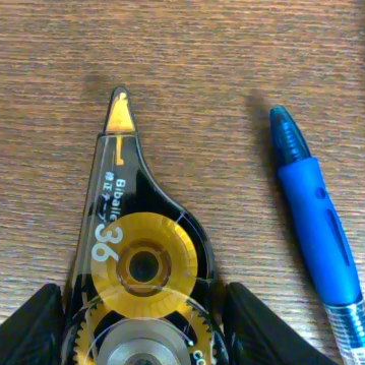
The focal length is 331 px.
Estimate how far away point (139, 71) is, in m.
0.10
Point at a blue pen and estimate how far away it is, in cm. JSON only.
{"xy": [320, 234], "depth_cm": 9.0}
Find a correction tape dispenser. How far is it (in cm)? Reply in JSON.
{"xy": [125, 219], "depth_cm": 8.5}
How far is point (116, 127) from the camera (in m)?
0.09
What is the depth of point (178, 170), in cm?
10.4
